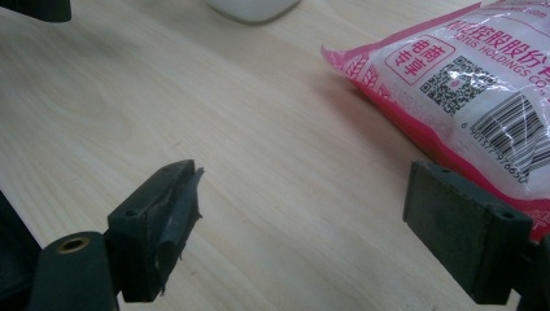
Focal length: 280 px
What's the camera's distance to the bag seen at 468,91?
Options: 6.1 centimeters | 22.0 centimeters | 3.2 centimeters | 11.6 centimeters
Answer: 11.6 centimeters
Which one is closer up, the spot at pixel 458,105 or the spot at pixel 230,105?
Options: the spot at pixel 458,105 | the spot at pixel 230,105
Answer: the spot at pixel 458,105
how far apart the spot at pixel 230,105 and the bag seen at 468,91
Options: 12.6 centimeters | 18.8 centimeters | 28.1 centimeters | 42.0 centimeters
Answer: 12.6 centimeters
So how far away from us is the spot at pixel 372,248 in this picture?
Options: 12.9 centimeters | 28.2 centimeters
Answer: 12.9 centimeters
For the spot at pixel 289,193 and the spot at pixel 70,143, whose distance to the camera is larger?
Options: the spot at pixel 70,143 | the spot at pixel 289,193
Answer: the spot at pixel 70,143
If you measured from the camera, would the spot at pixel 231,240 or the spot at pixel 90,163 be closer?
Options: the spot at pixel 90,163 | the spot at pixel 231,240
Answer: the spot at pixel 231,240
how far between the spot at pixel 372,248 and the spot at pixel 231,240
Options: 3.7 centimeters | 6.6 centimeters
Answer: 6.6 centimeters
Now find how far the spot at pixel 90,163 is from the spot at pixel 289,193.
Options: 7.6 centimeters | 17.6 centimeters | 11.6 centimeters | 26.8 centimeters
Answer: 11.6 centimeters
